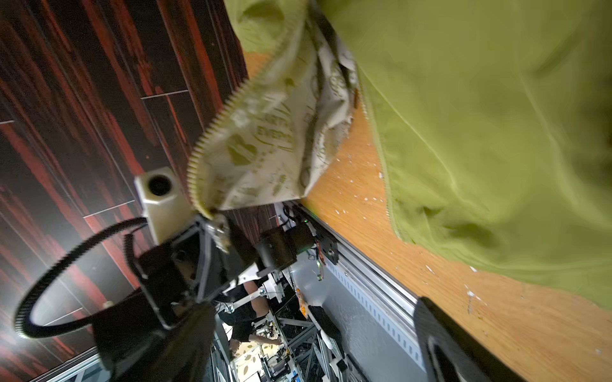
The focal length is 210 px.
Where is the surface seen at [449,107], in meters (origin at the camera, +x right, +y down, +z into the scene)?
(0.100, -0.056, 0.156)

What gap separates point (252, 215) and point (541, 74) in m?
0.773

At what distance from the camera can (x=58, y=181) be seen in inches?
19.83

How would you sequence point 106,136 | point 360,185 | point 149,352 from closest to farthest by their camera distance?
point 149,352, point 360,185, point 106,136

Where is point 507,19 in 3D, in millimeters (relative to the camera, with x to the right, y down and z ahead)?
(111, -91, 122)

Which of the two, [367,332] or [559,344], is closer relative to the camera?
[559,344]

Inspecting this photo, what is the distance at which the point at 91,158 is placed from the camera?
52.4 cm

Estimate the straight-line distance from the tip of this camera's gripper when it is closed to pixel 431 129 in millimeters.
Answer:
153

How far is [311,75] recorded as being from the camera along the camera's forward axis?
0.217 meters

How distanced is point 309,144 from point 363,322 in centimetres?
40.2

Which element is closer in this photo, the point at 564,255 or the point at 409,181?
the point at 564,255

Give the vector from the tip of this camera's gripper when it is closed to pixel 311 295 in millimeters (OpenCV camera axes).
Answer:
(0, 311, 677)

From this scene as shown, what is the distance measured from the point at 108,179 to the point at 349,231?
0.622 meters

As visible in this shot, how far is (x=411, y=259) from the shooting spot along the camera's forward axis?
28.1 cm

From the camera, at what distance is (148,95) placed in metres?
0.547

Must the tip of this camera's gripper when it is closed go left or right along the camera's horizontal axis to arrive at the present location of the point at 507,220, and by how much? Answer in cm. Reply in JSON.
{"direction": "right", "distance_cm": 14.5}

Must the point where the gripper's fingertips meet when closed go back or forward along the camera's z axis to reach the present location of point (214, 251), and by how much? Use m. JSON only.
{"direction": "forward", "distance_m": 0.083}

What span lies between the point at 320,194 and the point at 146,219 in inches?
11.54

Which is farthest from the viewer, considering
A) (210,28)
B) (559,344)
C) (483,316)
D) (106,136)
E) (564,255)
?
(210,28)

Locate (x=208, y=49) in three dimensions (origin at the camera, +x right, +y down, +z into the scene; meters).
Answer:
(-0.286, -0.359, 0.586)

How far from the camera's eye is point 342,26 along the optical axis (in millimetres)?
192

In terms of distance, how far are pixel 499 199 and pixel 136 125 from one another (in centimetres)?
72.9

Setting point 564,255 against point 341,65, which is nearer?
point 564,255

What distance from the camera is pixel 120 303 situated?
22.2cm

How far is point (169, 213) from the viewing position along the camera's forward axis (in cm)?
23.1

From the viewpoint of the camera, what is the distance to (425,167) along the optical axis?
0.217 m

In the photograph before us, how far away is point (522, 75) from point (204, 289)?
267 mm
